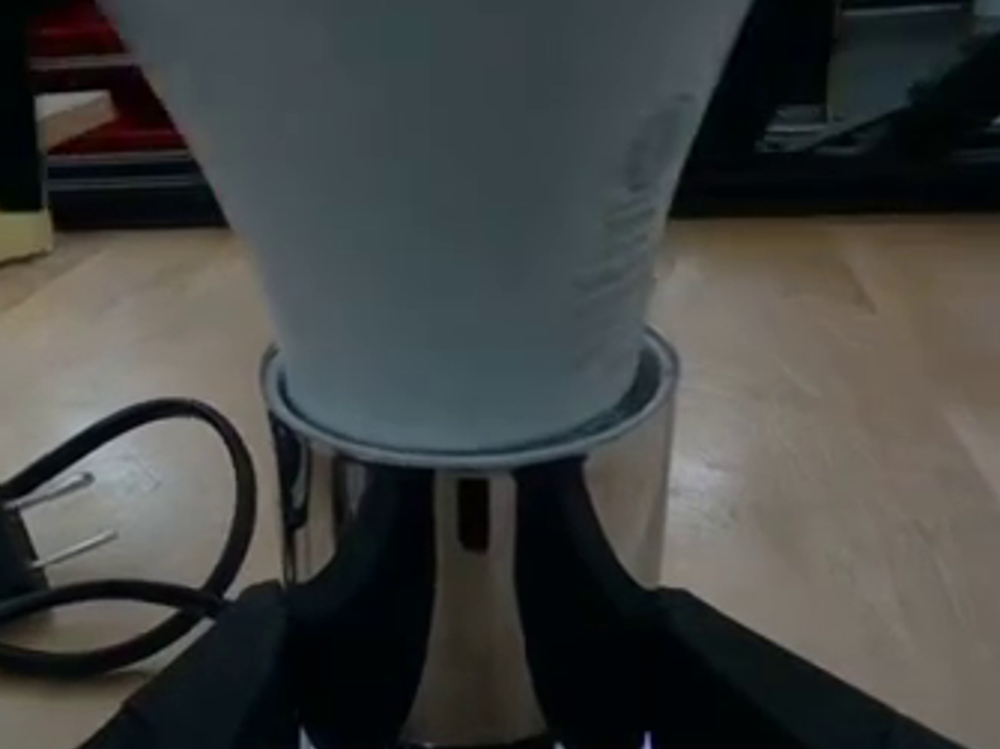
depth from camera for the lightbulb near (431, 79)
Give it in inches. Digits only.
2.4
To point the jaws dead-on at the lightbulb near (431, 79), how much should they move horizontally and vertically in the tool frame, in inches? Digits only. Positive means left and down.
[0.3, -2.3]
